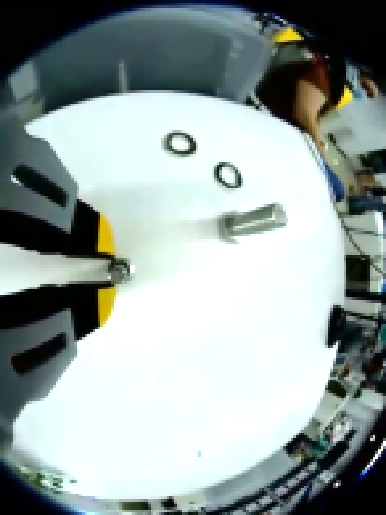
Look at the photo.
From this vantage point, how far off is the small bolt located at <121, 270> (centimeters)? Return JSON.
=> {"result_cm": 12.8}
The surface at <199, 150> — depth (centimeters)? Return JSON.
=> {"result_cm": 15.7}
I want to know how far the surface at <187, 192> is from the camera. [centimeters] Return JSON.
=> {"result_cm": 15.4}
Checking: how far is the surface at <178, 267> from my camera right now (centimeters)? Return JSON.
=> {"result_cm": 15.2}
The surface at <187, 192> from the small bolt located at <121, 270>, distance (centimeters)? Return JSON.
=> {"result_cm": 9.4}
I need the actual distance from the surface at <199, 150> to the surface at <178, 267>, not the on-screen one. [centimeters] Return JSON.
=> {"result_cm": 12.8}
